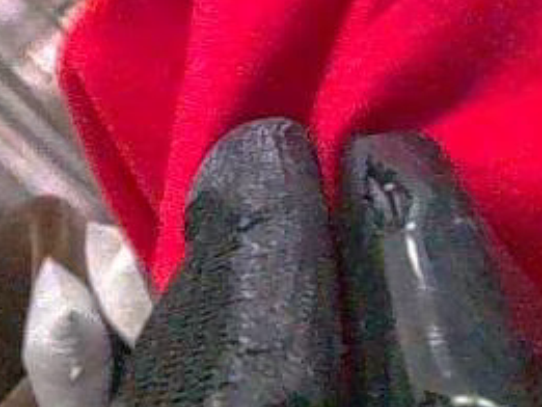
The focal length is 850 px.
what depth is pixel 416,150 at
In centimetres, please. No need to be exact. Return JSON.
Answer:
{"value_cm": 9}
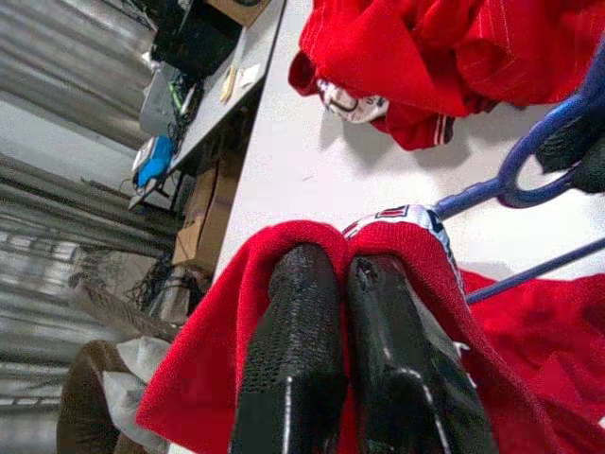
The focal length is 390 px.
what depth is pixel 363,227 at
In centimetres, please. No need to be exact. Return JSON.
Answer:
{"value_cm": 10}
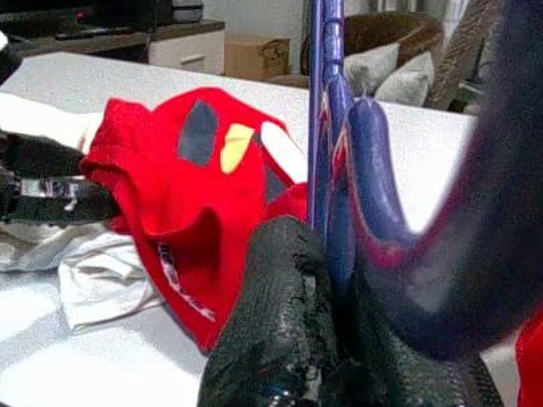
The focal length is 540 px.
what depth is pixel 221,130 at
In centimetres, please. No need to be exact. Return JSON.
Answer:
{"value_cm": 40}
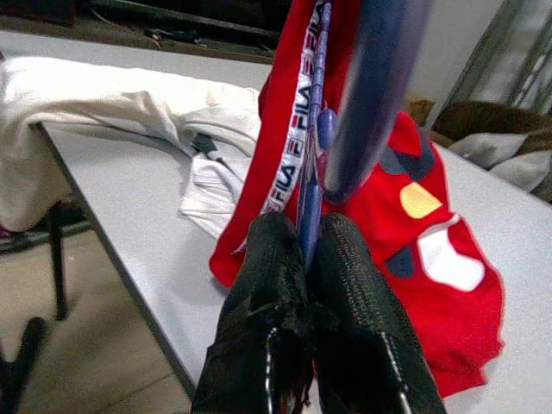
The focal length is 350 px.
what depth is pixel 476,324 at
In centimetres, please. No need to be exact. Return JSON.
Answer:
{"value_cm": 22}
